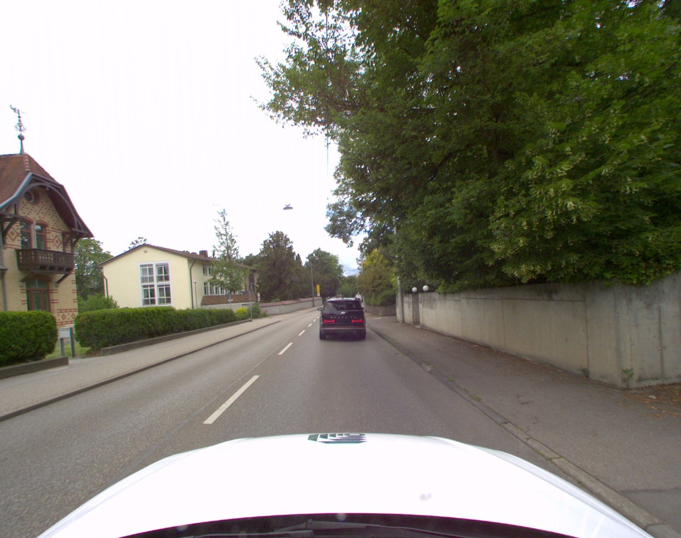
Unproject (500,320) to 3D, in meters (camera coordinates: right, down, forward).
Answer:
(3.85, 1.24, 8.48)

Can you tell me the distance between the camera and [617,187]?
497 centimetres

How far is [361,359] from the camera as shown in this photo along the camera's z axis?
31.2 ft

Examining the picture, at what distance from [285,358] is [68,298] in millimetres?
20806

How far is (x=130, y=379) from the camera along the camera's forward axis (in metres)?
8.33

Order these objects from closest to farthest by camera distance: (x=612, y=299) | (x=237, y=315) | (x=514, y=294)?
(x=612, y=299)
(x=514, y=294)
(x=237, y=315)

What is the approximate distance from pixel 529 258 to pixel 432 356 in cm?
435

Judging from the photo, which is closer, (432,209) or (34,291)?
(432,209)

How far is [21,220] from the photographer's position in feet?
61.0

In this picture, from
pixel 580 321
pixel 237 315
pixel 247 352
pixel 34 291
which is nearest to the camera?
pixel 580 321

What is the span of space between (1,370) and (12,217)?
13840mm

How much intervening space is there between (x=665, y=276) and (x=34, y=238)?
27.5 m

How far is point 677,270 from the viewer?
5072mm

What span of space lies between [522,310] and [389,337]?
7.50 metres

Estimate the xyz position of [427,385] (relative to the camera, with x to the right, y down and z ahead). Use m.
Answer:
(1.61, 2.14, 6.39)

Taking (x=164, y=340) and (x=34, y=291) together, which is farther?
(x=34, y=291)

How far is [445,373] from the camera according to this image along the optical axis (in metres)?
6.91

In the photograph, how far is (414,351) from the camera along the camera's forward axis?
1001 centimetres

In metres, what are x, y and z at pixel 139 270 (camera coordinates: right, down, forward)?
(-27.16, 0.34, 46.73)

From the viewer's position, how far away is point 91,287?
67204mm

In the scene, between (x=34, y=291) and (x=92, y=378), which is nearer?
(x=92, y=378)

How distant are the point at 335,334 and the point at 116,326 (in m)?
8.58

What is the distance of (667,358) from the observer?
5.01 metres
